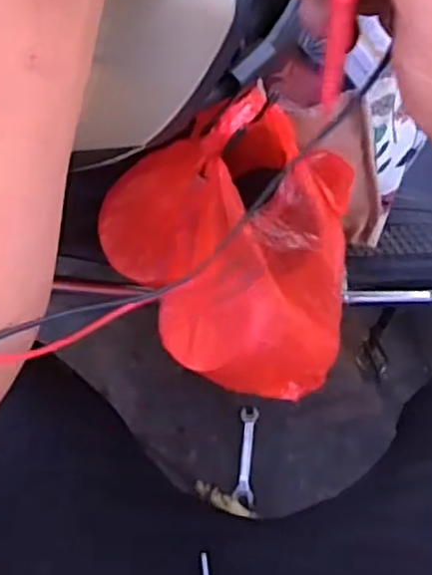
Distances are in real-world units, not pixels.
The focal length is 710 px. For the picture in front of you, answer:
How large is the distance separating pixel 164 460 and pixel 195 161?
69.7 centimetres

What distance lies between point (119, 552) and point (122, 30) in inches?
19.60

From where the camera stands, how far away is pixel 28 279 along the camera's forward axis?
0.955ft

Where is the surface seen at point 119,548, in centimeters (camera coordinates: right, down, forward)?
(-8.7, 23.7, 65.7)

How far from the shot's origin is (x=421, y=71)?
0.231 m

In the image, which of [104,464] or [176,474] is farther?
[176,474]

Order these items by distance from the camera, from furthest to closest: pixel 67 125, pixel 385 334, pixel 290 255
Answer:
pixel 385 334 > pixel 290 255 > pixel 67 125

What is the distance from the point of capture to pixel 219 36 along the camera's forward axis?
28.0cm

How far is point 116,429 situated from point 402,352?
486 mm

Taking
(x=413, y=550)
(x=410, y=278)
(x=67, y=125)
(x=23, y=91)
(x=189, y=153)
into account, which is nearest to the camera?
(x=23, y=91)

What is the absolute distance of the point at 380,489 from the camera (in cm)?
66.2

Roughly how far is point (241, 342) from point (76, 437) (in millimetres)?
242

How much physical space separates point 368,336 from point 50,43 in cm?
85.4

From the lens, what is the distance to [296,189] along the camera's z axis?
0.485 metres

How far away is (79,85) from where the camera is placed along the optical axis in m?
0.255

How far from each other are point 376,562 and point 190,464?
16.60 inches

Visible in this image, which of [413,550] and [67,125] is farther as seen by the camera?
[413,550]

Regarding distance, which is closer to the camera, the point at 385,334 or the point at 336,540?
the point at 336,540

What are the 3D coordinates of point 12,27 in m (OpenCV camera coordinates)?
(-0.061, -0.079, 0.215)

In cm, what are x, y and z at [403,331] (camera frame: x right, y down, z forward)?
(27.6, 6.4, 102.5)

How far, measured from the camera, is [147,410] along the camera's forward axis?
1063mm

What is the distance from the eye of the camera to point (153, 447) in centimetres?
104.6

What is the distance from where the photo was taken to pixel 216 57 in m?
0.290
